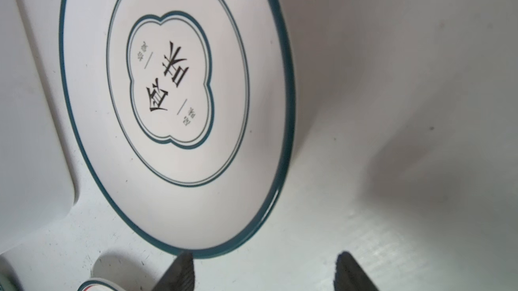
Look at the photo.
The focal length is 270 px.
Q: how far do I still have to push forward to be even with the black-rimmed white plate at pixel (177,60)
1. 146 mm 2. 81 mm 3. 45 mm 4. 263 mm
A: 2
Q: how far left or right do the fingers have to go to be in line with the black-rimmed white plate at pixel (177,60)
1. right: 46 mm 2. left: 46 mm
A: 2
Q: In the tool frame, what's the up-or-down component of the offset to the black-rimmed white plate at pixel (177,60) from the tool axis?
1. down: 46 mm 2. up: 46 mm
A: 2
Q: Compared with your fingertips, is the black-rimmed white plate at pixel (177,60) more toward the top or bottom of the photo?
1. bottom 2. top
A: 2
